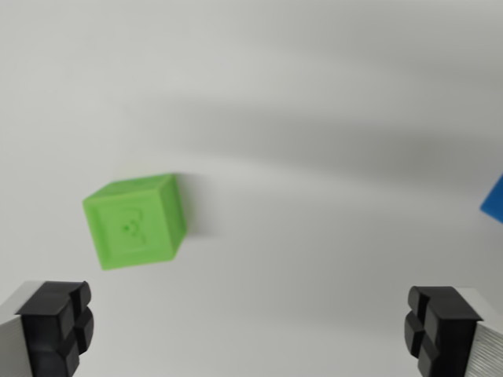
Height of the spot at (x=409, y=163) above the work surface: 0 centimeters.
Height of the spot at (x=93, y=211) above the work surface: 5 centimeters.
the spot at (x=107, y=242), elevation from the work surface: 5 centimeters.
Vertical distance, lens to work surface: 32 centimeters.
